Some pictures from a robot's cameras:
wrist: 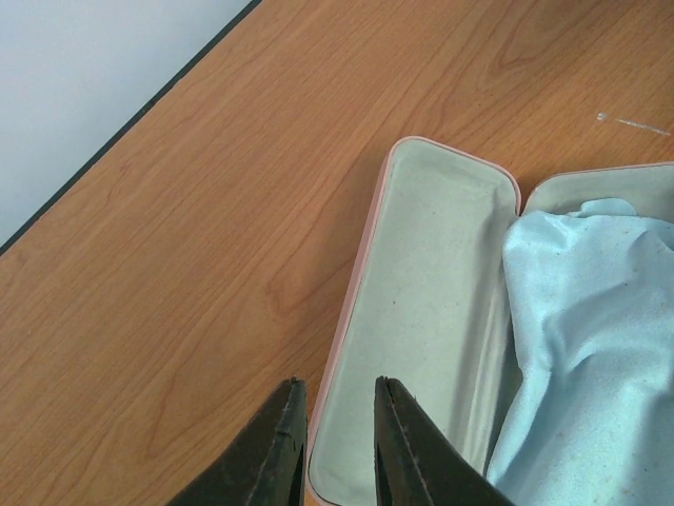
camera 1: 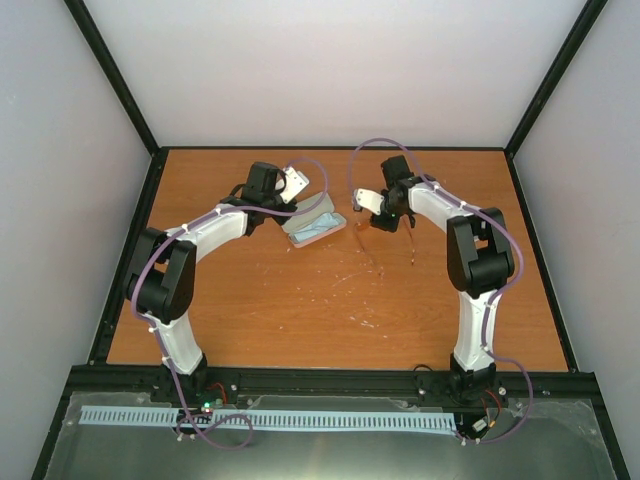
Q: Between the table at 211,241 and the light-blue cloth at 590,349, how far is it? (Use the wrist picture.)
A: 20.9 cm.
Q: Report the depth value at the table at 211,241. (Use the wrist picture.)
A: 26.1 cm.
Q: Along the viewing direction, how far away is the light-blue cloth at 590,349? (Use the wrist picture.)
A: 15.8 cm.
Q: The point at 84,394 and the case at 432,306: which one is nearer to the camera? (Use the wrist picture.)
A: The case at 432,306.
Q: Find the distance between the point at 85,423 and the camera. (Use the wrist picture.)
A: 24.4 cm.
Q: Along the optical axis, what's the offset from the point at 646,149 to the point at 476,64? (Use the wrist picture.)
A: 4.5 cm.
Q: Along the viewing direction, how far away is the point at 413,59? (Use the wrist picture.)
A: 26.1 cm.
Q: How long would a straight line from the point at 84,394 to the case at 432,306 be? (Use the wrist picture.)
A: 21.7 cm.
